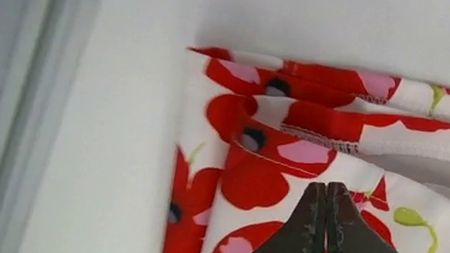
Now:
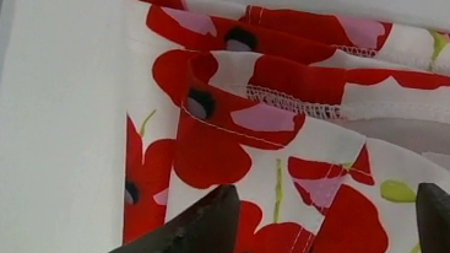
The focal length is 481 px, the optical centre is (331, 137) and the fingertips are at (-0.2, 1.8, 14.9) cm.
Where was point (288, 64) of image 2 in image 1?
[319, 108]
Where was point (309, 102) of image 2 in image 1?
[334, 139]
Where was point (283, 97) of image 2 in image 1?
[312, 135]
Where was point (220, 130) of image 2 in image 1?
[267, 161]
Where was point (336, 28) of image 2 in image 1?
[356, 80]
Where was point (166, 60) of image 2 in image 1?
[218, 102]
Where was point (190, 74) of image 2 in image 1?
[245, 115]
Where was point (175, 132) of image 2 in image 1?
[223, 162]
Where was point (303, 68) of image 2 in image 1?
[331, 112]
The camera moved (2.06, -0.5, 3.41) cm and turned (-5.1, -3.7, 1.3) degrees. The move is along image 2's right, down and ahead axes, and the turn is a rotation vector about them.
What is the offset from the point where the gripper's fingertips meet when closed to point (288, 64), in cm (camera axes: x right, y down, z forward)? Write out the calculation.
Same point in image 1: (319, 108)
Lens distortion: small
With the camera's turn undone = (319, 108) rotated by (5.1, 3.7, -1.3) degrees = (349, 65)
Parallax in x = 349 − 288 = 61 px
Pixels from centre = 349 − 331 = 18 px
Depth = (focal length × move right − pixels from centre × move ahead) ÷ parallax = (481 × 2.06 − 18 × 3.41) ÷ 61 = (990.86 − 61.38) ÷ 61 = 929.48 ÷ 61 = 15.2 cm
Right of the camera = (x − centre x) × depth ÷ focal length = (288 − 331) × 15.2 ÷ 481 = -1.4 cm
Down from the camera = (y − centre y) × depth ÷ focal length = (64 − 137) × 15.2 ÷ 481 = -2.3 cm
Offset = (right, down, depth) − fingertips = (-1.4, -2.3, 15.2) − (-0.2, 1.8, 14.9) = (-1.2, -4.1, 0.3) cm
Would closing now pinch that exact spot? no
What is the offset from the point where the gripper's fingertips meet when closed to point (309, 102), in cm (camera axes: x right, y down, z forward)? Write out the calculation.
Same point in image 1: (334, 139)
Lens distortion: small
With the camera's turn undone = (334, 139) rotated by (5.1, 3.7, -1.3) degrees = (365, 96)
Parallax in x = 365 − 309 = 56 px
Pixels from centre = 365 − 331 = 34 px
Depth = (focal length × move right − pixels from centre × move ahead) ÷ parallax = (481 × 2.06 − 34 × 3.41) ÷ 56 = (990.86 − 115.94) ÷ 56 = 874.92 ÷ 56 = 15.6 cm
Right of the camera = (x − centre x) × depth ÷ focal length = (309 − 331) × 15.6 ÷ 481 = -0.7 cm
Down from the camera = (y − centre y) × depth ÷ focal length = (102 − 137) × 15.6 ÷ 481 = -1.1 cm
Offset = (right, down, depth) − fingertips = (-0.7, -1.1, 15.6) − (-0.2, 1.8, 14.9) = (-0.5, -2.9, 0.7) cm
Would closing now pinch that exact spot? no
